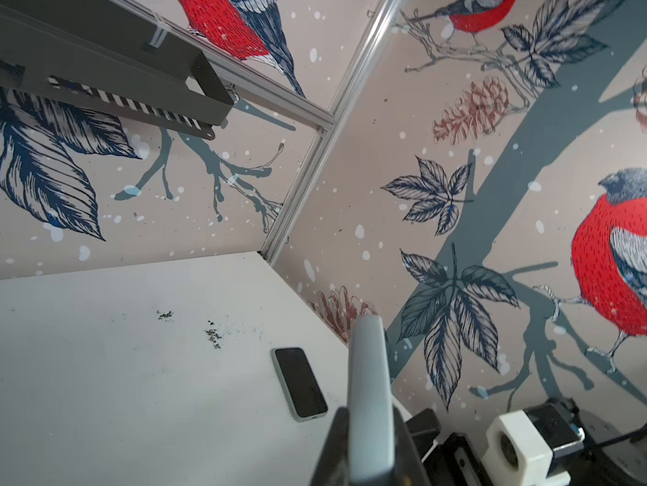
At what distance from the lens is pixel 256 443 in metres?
0.502

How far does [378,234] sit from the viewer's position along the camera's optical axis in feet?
2.577

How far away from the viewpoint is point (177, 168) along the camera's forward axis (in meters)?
0.660

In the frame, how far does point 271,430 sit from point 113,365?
25.3cm

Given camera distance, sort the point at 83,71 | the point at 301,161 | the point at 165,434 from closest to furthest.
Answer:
the point at 83,71, the point at 165,434, the point at 301,161

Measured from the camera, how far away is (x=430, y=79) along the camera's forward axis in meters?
0.688

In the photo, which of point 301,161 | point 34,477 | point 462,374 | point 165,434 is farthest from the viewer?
point 301,161

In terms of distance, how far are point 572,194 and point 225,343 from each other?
72.0 centimetres

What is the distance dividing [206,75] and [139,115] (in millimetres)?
130

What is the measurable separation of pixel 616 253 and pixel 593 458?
46.2 centimetres

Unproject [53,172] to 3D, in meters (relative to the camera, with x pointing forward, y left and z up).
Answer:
(0.527, 0.397, 0.098)

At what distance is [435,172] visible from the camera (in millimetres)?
688

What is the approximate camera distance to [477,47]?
62.2cm

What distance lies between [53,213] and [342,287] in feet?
1.939

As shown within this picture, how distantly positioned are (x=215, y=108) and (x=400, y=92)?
1.552 feet

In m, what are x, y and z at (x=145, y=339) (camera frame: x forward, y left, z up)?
(0.564, 0.290, -0.150)

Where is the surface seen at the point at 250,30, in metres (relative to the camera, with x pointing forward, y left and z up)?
(0.587, 0.126, 0.359)

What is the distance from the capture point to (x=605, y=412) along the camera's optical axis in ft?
1.744

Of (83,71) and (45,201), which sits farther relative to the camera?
(45,201)

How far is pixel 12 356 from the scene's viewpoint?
461mm

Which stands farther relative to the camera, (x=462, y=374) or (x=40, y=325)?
(x=462, y=374)

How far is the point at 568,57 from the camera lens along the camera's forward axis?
0.523m

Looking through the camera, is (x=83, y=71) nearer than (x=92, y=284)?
Yes
